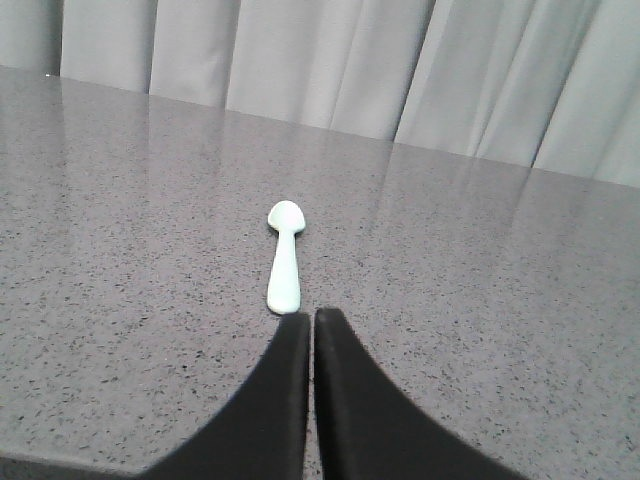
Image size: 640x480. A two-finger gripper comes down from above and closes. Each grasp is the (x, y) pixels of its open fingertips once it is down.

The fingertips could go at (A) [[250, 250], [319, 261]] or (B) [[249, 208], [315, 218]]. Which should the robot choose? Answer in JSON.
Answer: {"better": "A", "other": "slips"}

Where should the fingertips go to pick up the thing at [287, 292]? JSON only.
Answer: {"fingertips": [[262, 250], [307, 256]]}

